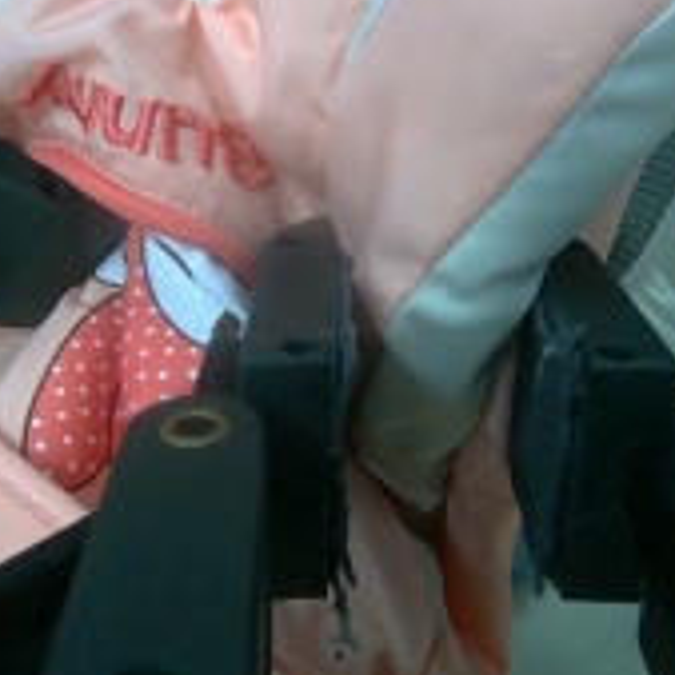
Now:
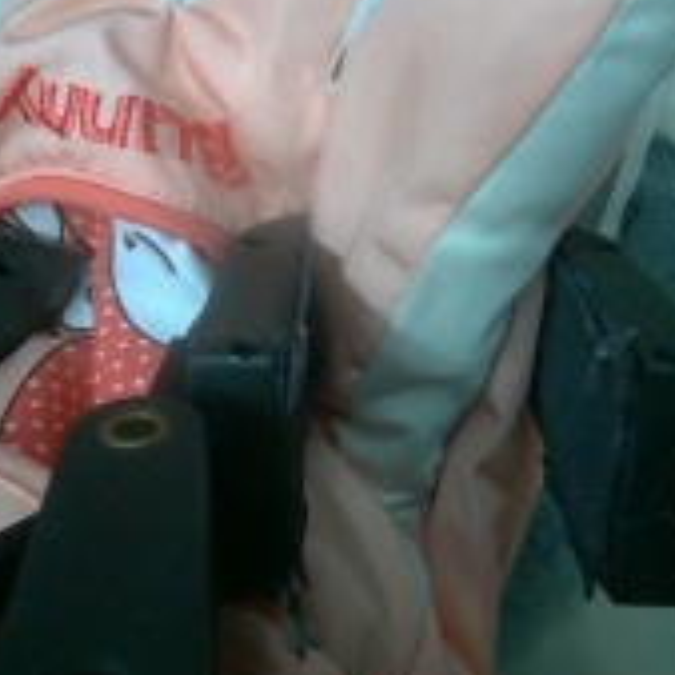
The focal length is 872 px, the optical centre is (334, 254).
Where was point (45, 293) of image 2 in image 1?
moved
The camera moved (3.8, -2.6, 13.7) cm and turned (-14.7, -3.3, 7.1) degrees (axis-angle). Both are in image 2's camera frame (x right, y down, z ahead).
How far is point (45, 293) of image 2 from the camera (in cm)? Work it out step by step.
In image 1: it moved, so can't triangulate
Depth by eye ≈ 9.1 cm
